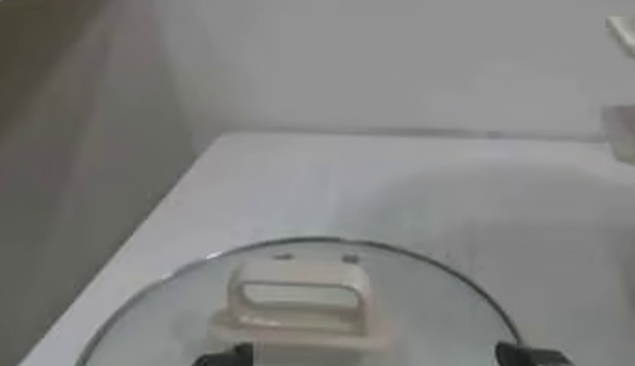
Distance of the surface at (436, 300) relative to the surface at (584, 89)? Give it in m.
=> 0.379 meters
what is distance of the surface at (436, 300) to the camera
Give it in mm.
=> 438 millimeters
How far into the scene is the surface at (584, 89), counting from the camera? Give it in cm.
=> 68.4 centimeters
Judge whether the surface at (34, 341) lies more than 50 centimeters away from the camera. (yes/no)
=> yes
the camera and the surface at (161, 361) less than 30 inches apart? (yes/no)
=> yes
